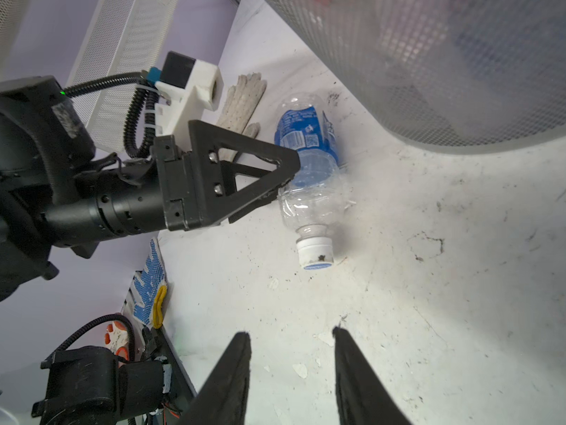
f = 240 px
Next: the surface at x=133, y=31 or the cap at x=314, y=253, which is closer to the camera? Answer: the cap at x=314, y=253
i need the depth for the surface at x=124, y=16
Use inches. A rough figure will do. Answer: 18 in
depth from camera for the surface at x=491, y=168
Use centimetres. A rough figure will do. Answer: 16 cm
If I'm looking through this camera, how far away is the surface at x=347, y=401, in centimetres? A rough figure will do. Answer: 7 cm
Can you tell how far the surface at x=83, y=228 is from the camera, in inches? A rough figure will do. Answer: 7 in
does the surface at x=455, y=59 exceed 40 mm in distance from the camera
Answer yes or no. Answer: yes
